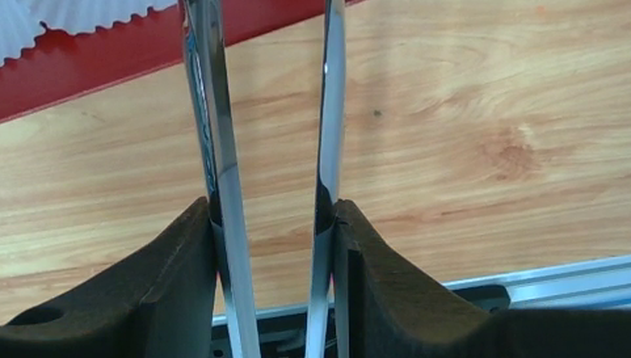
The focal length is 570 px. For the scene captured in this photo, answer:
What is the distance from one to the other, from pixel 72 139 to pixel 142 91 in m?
0.039

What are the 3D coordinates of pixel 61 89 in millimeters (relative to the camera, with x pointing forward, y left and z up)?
(139, 64, 23)

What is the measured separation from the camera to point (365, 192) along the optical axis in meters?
0.277

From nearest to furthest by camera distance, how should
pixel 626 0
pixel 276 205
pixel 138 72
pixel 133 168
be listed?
pixel 138 72
pixel 626 0
pixel 133 168
pixel 276 205

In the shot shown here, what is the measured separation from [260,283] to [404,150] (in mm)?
122

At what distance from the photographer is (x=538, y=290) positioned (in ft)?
1.268

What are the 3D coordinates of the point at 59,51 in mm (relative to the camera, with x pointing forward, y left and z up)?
(152, 71, 35)

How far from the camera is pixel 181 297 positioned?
100mm

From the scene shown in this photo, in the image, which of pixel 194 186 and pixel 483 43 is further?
pixel 194 186

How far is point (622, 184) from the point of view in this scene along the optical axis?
1.001 ft

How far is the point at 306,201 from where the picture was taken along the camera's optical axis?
0.275 m

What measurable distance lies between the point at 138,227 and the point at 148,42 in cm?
14.8

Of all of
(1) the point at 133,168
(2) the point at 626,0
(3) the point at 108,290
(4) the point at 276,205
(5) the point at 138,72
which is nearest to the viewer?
(3) the point at 108,290

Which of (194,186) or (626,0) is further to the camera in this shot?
(194,186)

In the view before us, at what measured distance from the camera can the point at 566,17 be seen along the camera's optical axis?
0.214 meters

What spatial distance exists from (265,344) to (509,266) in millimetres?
162

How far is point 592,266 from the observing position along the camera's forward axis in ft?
1.220

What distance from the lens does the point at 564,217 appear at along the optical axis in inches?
12.61

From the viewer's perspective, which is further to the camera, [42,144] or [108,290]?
[42,144]

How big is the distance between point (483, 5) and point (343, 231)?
0.125m

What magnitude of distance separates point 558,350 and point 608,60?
236mm

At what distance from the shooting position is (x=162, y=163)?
24.1 cm

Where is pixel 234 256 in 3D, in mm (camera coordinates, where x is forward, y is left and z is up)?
(128, 18, -17)
